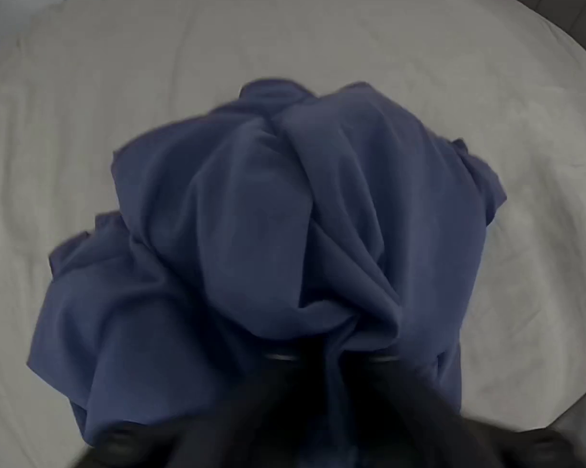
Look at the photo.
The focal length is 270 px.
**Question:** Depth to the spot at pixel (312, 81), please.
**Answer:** I'd estimate 8.8 inches.

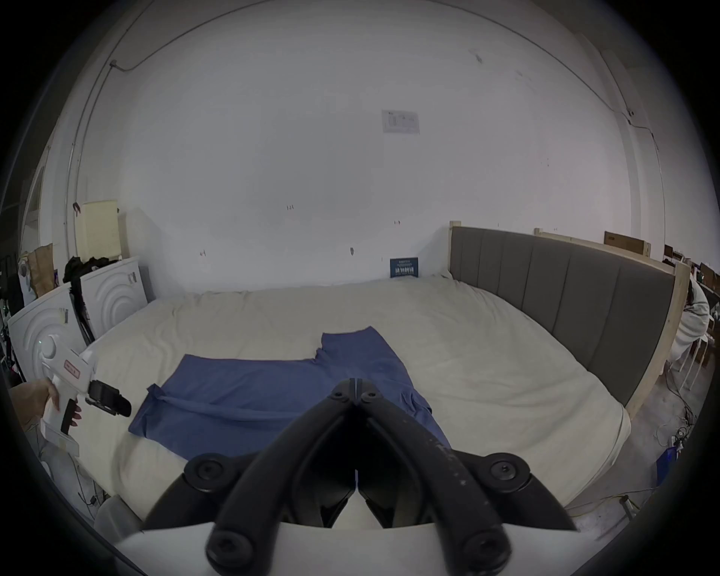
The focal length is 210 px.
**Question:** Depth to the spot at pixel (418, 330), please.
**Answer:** I'd estimate 24.9 inches.

